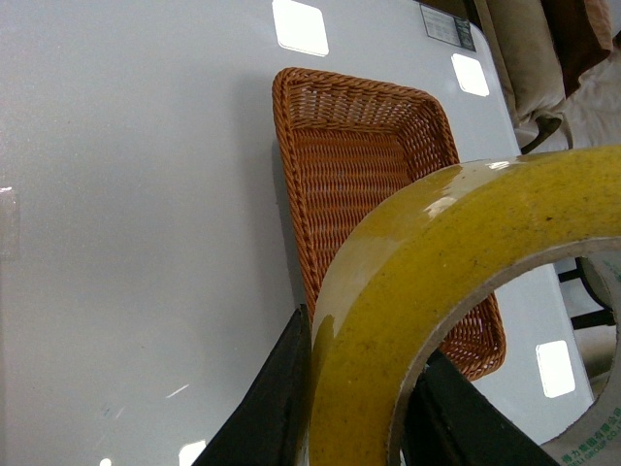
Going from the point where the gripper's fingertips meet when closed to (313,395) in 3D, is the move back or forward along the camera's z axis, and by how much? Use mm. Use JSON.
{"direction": "back", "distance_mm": 30}

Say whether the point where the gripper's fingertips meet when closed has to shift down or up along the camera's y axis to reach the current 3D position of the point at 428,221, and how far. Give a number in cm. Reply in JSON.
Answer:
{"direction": "up", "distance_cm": 2.4}

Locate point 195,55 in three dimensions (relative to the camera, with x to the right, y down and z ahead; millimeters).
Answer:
(-125, -200, 421)

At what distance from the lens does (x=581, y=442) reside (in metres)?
0.115

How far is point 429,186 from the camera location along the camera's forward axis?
8.7 cm

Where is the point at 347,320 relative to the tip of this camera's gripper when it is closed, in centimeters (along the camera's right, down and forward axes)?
(-0.2, -0.7, -3.3)

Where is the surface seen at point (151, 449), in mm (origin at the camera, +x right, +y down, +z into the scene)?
(-120, 161, 292)

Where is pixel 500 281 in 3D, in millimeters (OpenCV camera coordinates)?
(34, 8, 68)

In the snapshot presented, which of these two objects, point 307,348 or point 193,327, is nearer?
point 307,348

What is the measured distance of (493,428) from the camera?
62mm

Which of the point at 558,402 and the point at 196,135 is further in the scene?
the point at 558,402

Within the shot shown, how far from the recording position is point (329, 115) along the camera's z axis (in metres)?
0.445

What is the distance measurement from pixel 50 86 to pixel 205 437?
1.077 feet

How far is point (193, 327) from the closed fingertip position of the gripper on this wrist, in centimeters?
26.3

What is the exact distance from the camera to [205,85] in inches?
16.32

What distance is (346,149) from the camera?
1.522ft

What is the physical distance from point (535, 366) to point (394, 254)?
0.579 m

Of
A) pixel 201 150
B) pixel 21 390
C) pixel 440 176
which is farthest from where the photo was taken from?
pixel 201 150

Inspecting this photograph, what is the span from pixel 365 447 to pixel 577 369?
0.663 m

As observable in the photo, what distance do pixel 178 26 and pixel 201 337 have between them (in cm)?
33.4

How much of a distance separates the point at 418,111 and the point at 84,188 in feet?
1.272

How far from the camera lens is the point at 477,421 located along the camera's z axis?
0.063 m

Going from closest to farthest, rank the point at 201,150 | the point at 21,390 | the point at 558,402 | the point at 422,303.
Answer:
1. the point at 422,303
2. the point at 21,390
3. the point at 201,150
4. the point at 558,402

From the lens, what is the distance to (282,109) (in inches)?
14.86

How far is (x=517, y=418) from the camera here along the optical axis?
479 millimetres

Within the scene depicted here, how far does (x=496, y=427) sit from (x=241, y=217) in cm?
34.3
